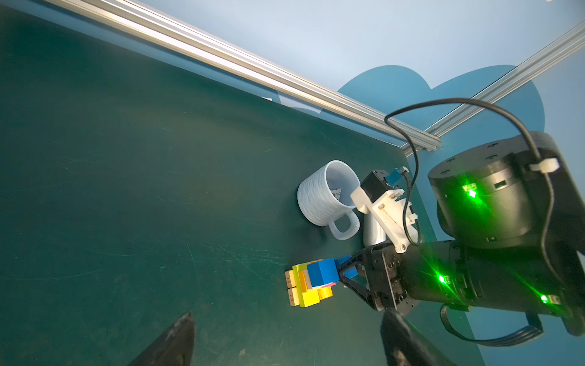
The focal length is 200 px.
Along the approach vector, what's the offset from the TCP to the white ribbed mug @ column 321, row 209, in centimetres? around 26.6cm
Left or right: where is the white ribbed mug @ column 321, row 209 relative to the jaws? right
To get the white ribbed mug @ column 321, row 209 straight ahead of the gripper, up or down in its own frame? down
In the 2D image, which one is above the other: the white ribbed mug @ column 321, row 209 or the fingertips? the white ribbed mug @ column 321, row 209
